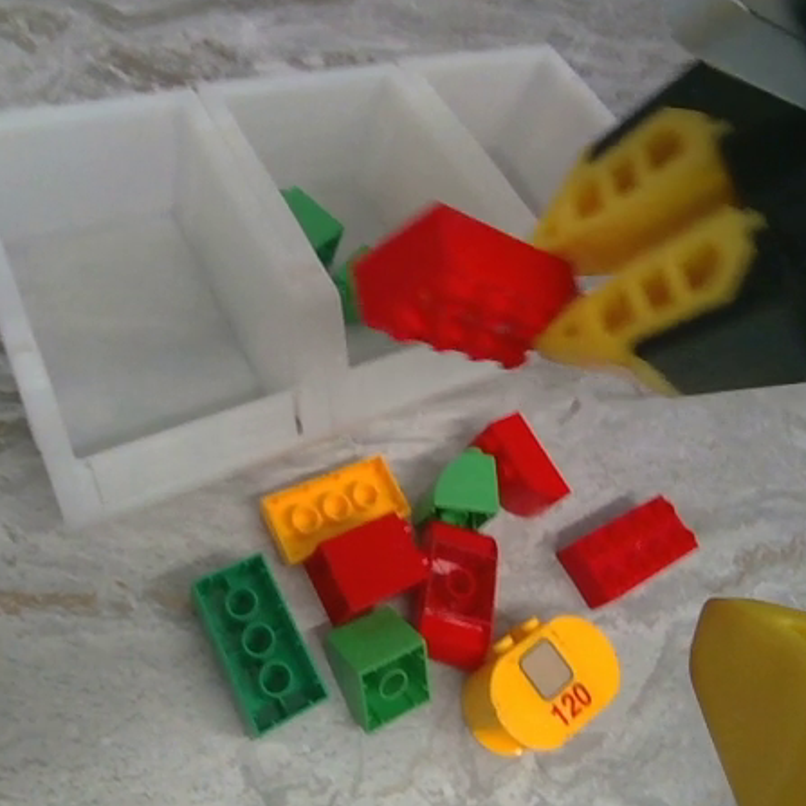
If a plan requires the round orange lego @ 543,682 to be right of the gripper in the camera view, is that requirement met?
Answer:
yes
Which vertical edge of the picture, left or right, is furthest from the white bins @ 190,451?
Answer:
right
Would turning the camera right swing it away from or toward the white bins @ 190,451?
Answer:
away from
